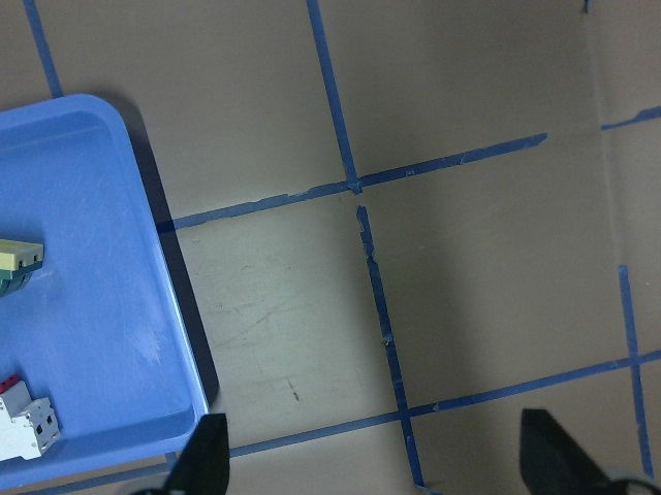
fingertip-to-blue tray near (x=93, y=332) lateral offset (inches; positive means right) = -9.6
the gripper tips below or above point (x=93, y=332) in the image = below
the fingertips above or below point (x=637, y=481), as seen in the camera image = above
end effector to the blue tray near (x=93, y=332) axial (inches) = 11.7
